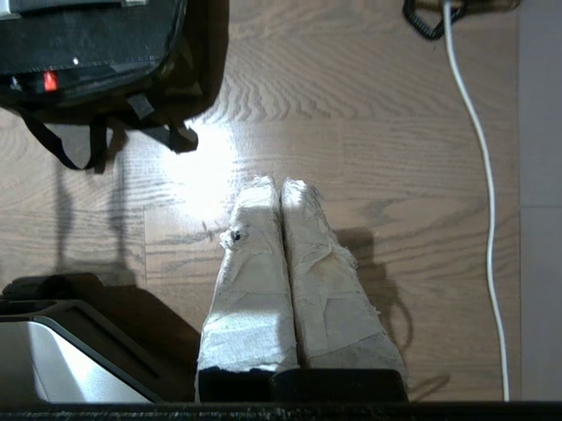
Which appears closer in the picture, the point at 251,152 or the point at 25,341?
the point at 25,341

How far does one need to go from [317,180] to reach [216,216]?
0.570ft

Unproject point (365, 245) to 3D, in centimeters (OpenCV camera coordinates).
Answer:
(13.4, 5.7, 62.8)

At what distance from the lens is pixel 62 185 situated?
0.59 meters

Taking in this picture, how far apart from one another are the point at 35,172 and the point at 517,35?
80.7 cm

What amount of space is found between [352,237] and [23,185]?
0.55m

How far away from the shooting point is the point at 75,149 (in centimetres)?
58.6

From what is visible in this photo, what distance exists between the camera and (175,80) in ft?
1.55

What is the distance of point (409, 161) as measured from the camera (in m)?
0.63

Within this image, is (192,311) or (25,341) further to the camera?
(192,311)

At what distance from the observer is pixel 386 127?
24.53 inches

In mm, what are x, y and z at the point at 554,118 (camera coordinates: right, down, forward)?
(379, -128, 562)

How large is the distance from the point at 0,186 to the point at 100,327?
36.2 cm

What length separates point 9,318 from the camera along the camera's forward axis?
34.9 cm

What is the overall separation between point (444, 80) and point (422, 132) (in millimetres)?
88

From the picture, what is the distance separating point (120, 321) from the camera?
0.61m

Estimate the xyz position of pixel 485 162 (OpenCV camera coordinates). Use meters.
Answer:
(0.323, -0.076, 0.633)

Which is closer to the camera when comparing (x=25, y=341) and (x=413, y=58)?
(x=25, y=341)

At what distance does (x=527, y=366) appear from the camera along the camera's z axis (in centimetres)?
64.0

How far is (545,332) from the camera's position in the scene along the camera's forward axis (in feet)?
1.96

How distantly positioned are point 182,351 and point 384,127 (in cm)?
49.5
